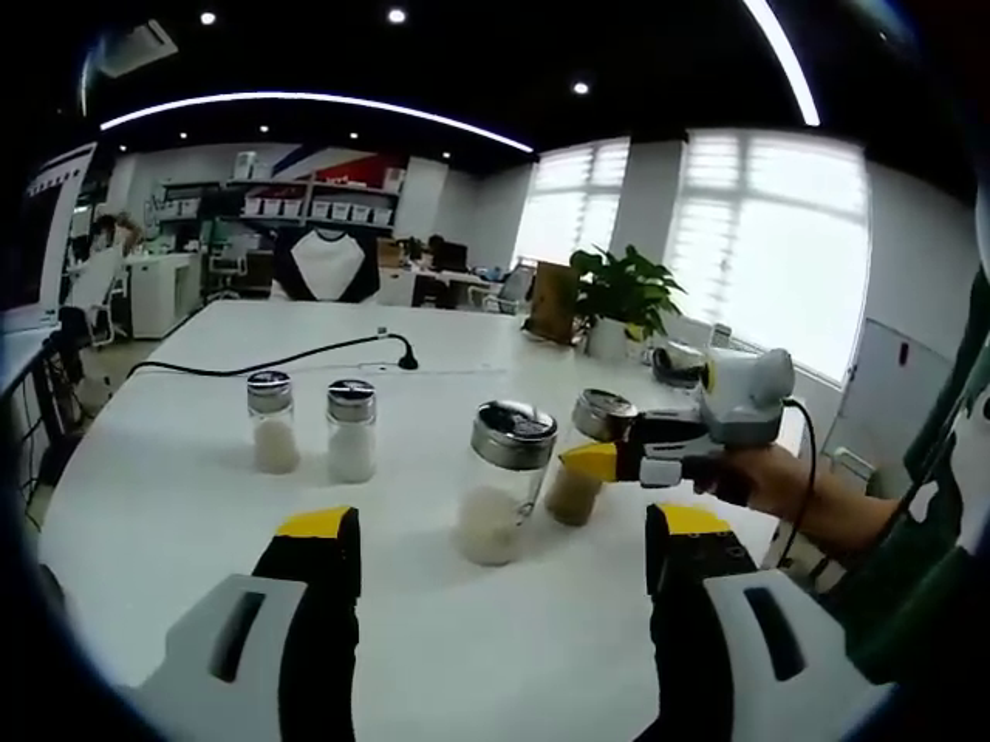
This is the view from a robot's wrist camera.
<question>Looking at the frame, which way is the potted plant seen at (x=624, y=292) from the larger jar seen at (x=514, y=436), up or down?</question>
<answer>Up.</answer>
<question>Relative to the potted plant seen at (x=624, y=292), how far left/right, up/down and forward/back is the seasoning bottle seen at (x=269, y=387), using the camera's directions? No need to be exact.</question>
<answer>Left 546mm; down 234mm; back 671mm.</answer>
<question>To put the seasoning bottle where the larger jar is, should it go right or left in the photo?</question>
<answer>Right.</answer>
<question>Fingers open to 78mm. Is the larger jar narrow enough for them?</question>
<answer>Yep.</answer>
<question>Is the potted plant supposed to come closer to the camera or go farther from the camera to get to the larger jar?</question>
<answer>Closer.</answer>
